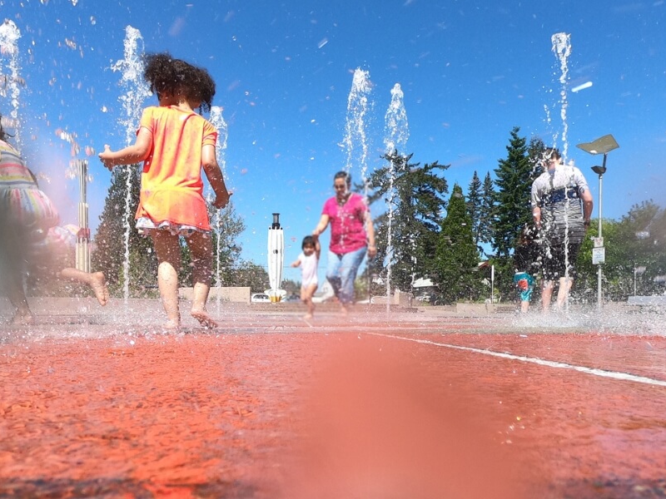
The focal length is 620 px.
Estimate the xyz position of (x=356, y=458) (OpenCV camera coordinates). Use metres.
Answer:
(0.04, 0.34, 1.00)

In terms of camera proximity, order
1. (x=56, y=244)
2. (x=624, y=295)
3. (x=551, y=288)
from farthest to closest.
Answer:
(x=624, y=295) → (x=551, y=288) → (x=56, y=244)

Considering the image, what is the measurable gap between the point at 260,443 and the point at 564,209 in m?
6.27

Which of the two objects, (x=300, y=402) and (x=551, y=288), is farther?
(x=551, y=288)

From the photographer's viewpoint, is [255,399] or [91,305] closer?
[255,399]

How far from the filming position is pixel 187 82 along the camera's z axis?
15.1 ft

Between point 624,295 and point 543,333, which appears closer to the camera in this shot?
point 543,333

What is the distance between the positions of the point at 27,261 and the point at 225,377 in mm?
4024

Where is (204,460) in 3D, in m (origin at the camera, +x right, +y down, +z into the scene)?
(-0.20, 0.33, 0.98)

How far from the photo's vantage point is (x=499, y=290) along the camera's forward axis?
3258cm

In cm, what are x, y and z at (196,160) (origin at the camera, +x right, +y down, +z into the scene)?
(-95, -62, 434)

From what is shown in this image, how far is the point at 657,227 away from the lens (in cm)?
4001

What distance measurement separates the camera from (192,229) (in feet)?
14.1

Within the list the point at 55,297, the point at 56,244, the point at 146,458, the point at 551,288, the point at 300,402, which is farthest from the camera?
the point at 55,297

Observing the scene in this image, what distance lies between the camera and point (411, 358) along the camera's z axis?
255 centimetres

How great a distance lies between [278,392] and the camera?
5.39 feet

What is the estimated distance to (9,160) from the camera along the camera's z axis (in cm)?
504

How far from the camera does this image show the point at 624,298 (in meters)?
27.8

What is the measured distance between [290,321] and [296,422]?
20.9 feet

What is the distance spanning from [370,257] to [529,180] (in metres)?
12.7

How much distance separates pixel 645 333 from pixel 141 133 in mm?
3832

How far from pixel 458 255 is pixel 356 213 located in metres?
16.9

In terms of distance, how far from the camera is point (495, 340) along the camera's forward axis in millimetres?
3590
